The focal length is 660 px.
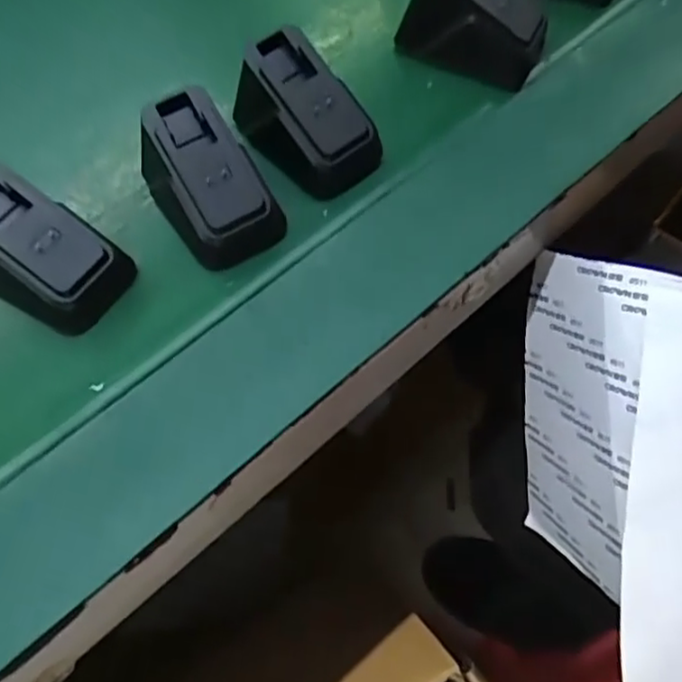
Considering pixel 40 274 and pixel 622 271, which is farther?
pixel 622 271

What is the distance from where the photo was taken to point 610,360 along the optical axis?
0.987ft

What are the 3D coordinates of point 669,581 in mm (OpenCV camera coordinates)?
(121, 88, 244)

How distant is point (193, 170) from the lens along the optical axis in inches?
10.69

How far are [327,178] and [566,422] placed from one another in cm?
16.7

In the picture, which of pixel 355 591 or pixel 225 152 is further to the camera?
pixel 355 591

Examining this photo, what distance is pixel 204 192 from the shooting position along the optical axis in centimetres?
27.2

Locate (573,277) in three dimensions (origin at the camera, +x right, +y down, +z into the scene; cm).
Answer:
(10.9, -3.0, 31.1)

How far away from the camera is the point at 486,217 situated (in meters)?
0.349

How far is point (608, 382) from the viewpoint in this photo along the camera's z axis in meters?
0.303

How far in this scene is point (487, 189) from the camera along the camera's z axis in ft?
1.106

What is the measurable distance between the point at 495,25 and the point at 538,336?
15.2 cm

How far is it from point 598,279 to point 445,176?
87 mm

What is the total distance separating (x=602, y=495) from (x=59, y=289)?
261 mm

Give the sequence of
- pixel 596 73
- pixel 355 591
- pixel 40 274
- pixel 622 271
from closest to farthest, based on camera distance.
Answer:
pixel 40 274
pixel 622 271
pixel 596 73
pixel 355 591

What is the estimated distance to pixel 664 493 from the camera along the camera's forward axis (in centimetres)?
25.4

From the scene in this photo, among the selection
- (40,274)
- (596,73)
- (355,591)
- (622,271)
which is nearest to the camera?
(40,274)

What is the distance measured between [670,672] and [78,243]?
27.0 cm

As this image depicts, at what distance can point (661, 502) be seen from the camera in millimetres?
253

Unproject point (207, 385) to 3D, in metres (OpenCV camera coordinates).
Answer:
(-0.055, 0.018, 0.271)

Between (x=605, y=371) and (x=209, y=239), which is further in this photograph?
(x=605, y=371)

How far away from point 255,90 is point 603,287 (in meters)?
0.179

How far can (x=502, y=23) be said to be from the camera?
0.313 m
